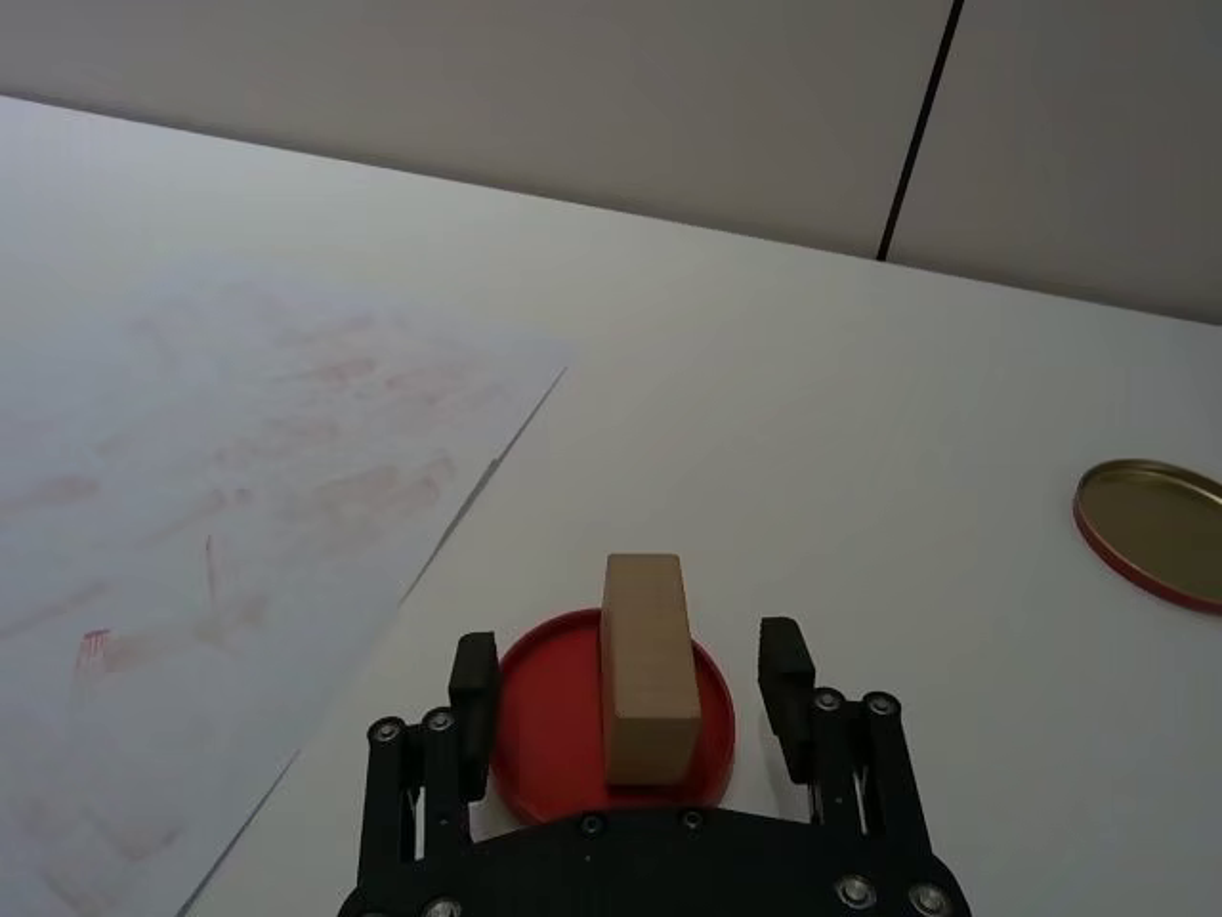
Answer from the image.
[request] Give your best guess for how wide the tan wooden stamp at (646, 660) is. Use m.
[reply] 0.021 meters
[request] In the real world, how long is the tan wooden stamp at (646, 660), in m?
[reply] 0.053 meters
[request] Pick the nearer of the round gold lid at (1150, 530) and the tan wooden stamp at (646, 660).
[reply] The tan wooden stamp
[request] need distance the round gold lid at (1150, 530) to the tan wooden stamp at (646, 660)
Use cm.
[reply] 19.8 centimeters
